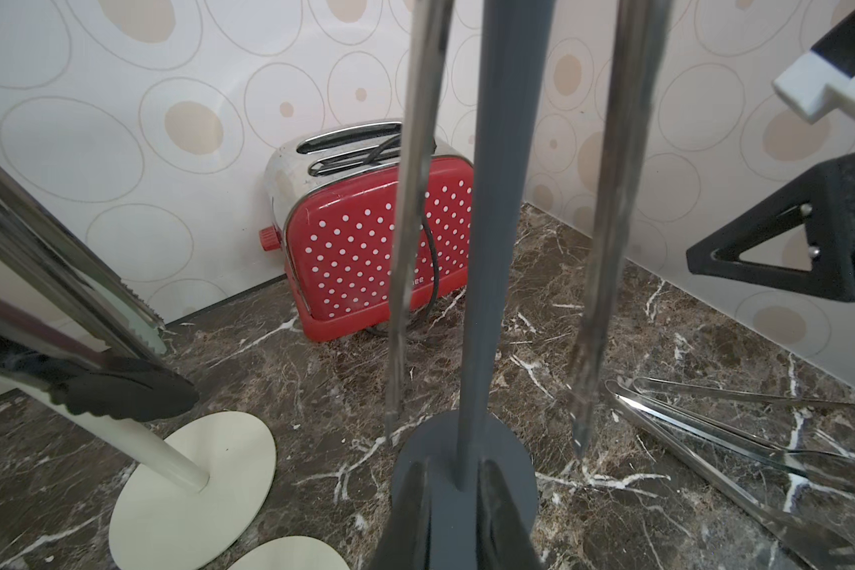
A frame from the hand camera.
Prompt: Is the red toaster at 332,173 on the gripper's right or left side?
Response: left

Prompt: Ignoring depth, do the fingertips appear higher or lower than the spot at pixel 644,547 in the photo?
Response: higher

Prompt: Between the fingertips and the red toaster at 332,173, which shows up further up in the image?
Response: the red toaster at 332,173

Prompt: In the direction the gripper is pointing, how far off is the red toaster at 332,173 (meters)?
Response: 0.308

